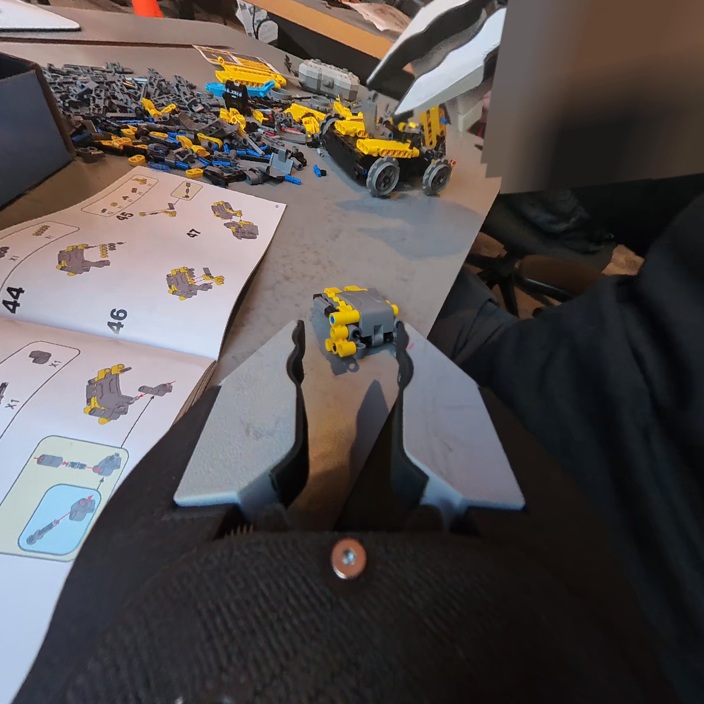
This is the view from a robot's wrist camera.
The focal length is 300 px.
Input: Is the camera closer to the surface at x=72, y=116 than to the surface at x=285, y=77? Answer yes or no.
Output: yes
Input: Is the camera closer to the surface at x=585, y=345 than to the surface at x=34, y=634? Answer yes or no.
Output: no
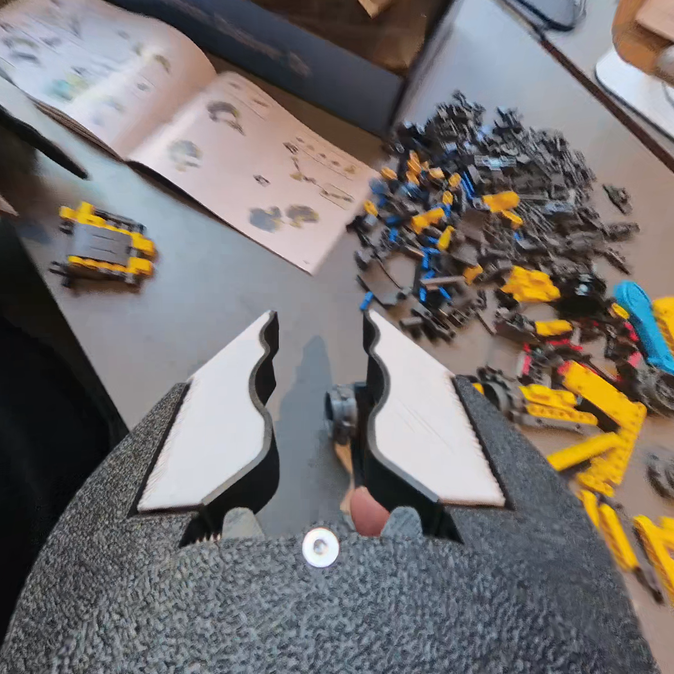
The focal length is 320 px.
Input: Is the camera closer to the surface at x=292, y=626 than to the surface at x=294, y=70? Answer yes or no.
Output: yes
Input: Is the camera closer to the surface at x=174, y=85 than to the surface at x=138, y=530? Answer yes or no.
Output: no
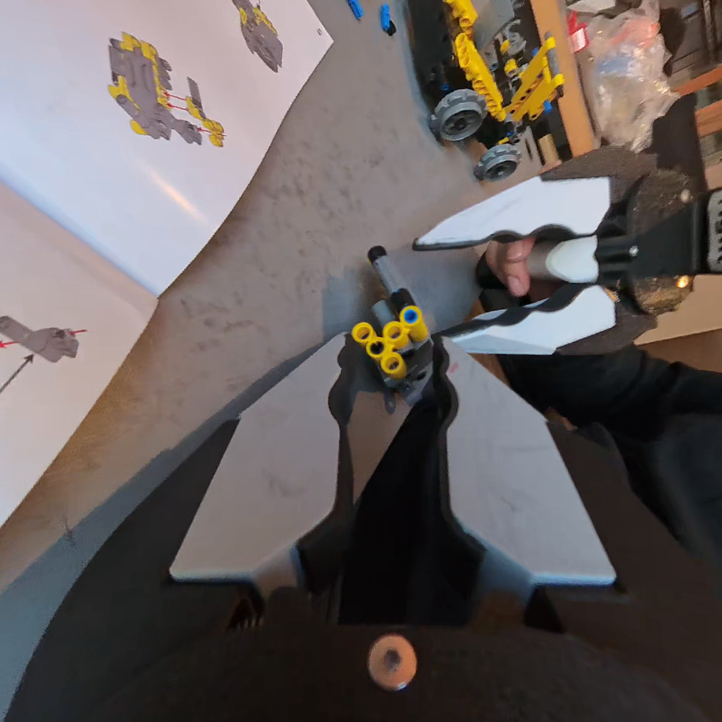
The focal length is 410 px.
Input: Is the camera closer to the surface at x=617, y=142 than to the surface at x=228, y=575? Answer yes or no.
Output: no
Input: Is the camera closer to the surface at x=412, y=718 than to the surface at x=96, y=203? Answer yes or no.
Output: yes
